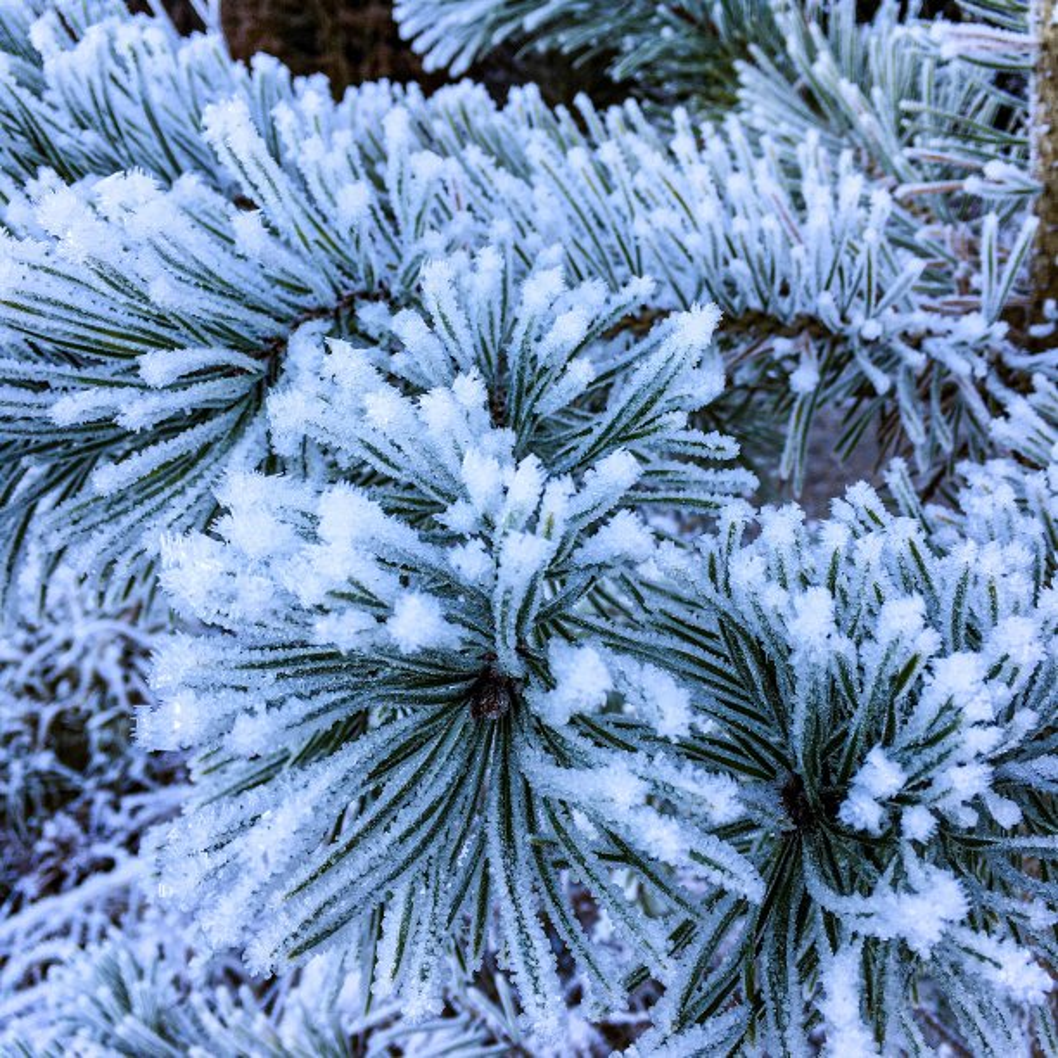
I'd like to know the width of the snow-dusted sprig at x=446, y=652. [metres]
0.100 metres
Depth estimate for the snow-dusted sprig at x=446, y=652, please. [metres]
0.271 metres
